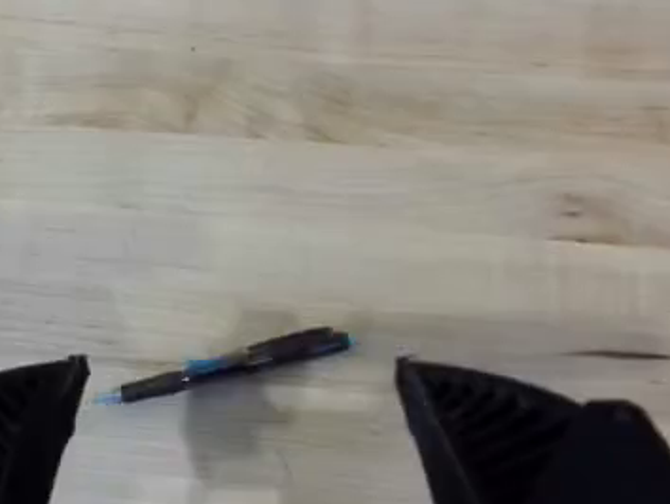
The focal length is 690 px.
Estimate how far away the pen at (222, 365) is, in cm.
38.5
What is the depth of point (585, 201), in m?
0.372
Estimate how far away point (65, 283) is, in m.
0.398
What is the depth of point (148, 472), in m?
0.386
